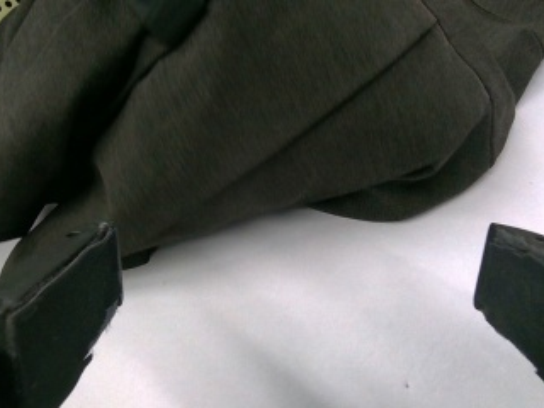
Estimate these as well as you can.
<question>Could you estimate how far the point at (150, 196) is from the camera?</question>
<answer>7in</answer>
<question>Between the point at (92, 51) and the cloth at (257, 109), what's the distance?</question>
<answer>3in</answer>
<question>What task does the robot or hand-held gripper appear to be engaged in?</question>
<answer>Handling a piece of fabric</answer>
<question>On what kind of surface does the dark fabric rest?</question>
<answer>The dark fabric rests on a plain white surface.</answer>
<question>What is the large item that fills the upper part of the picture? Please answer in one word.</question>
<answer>Cloth</answer>
<question>The cloth at (257, 109): more than 10in from the lens or not? True or false?</question>
<answer>False</answer>
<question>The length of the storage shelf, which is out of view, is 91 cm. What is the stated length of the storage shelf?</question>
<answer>91 cm</answer>
